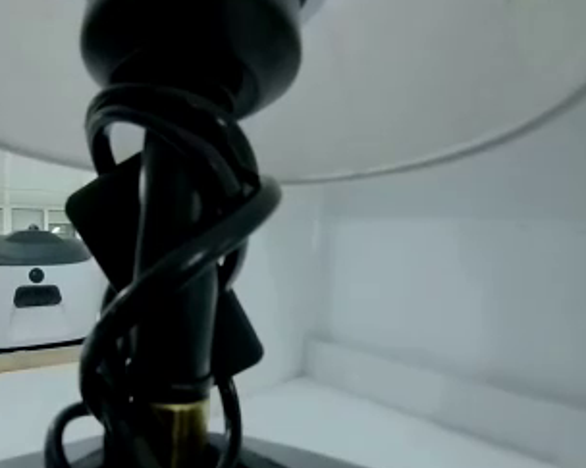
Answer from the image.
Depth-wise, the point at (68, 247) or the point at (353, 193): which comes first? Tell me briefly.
The point at (353, 193).
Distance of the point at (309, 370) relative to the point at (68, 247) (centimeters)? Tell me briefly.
They're about 95 cm apart.
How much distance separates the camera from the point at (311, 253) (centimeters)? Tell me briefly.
Maybe 51 cm.
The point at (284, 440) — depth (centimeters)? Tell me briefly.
It's about 29 cm away.
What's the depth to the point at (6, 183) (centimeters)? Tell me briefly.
I'd say 301 cm.
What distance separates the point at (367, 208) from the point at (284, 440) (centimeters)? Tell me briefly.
~35 cm
